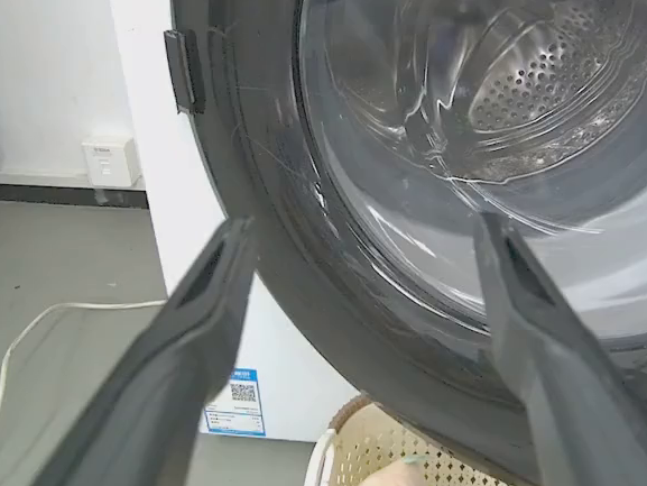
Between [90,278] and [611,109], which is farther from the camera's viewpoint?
[90,278]

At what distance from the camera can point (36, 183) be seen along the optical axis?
4.012 ft

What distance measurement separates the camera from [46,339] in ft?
2.910

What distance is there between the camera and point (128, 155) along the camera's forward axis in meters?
1.117

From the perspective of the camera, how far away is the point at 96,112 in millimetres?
1100

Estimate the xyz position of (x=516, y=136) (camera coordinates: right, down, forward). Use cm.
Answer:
(16.3, -9.0, 45.0)

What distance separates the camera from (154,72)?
43.0 cm

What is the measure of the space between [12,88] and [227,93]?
0.899 m

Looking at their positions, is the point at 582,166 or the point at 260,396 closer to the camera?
the point at 582,166

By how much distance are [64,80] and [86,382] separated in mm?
593

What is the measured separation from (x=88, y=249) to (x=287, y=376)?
2.155ft

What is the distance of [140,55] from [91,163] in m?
0.799

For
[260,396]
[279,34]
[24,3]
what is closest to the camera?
[279,34]

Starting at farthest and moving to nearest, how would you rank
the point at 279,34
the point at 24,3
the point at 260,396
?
1. the point at 24,3
2. the point at 260,396
3. the point at 279,34

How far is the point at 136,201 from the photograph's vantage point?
1199 mm

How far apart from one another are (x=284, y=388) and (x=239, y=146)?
30.0 centimetres

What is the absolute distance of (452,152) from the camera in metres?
0.463

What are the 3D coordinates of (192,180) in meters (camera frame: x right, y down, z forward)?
(-0.112, -0.054, 0.478)

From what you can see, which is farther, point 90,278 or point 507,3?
point 90,278

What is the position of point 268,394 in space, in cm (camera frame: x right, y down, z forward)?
(-5.9, 16.4, 61.5)

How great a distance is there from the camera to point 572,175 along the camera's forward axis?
45.0cm

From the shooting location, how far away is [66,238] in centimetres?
113.3

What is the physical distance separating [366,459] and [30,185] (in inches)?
39.82
